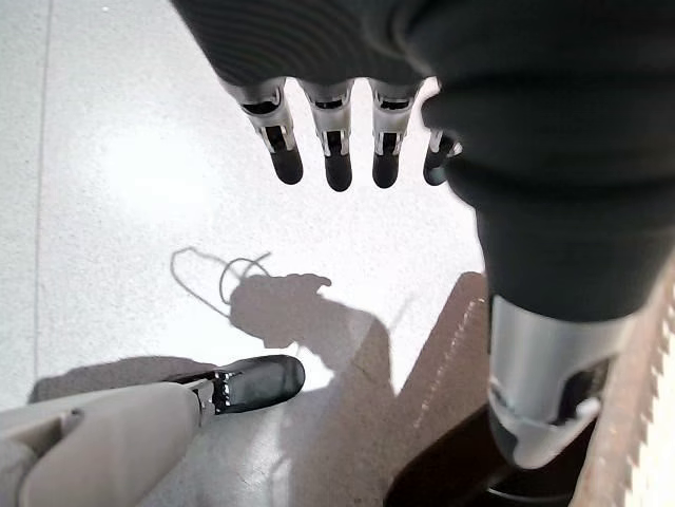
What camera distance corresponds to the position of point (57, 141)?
19.47 inches

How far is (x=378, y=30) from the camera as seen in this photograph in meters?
0.063

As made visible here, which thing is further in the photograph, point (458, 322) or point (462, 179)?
point (458, 322)

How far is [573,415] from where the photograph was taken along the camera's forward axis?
0.250 feet

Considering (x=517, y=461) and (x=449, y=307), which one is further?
(x=449, y=307)

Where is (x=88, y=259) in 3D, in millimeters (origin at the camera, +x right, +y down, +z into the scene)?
(-360, -19, 466)

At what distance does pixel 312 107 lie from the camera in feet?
0.493

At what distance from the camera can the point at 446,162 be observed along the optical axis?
0.068 meters

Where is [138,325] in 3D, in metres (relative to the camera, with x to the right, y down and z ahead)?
(-0.286, 0.074, 0.461)

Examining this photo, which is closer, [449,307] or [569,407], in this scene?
[569,407]

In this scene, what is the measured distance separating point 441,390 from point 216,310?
0.365 metres

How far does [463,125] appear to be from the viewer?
0.057 metres

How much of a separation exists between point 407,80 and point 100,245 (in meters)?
0.528

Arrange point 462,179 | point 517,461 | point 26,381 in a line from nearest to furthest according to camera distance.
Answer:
point 462,179 < point 517,461 < point 26,381

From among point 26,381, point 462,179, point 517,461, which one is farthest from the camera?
point 26,381

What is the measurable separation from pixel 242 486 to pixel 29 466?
1.161 feet

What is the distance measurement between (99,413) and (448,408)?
1.500 feet

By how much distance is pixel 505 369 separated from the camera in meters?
0.077

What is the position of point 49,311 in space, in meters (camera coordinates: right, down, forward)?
(-0.393, 0.051, 0.441)

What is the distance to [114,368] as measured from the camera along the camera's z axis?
0.443m

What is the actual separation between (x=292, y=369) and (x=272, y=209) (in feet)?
0.830

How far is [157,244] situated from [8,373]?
0.236m

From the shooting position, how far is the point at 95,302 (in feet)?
1.495
